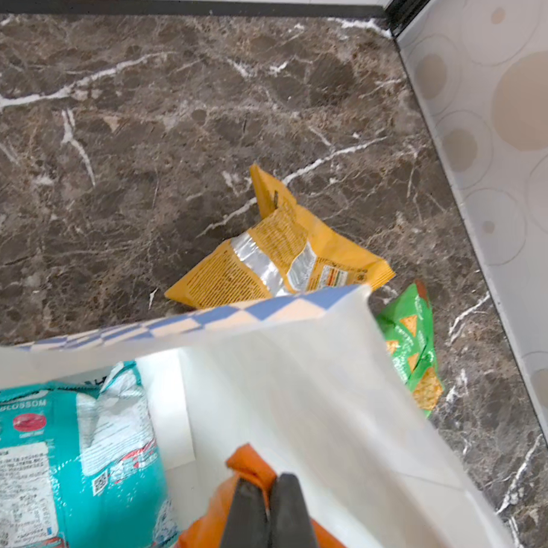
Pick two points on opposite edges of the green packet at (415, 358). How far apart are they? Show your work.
True size ≈ 10.6 cm
Edges: (399, 296), (430, 412)
Size in pixels = sqrt((430 - 399)^2 + (412 - 296)^2) = 120 px
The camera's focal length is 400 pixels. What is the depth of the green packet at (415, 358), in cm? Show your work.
Distance from the camera = focal length * true size / size in pixels = 400 * 10.6 / 120 = 35.3 cm
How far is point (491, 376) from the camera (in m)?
0.484
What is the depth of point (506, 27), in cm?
49.5
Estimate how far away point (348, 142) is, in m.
0.481
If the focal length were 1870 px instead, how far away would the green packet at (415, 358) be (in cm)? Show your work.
Distance from the camera = focal length * true size / size in pixels = 1870 * 10.6 / 120 = 165.2 cm
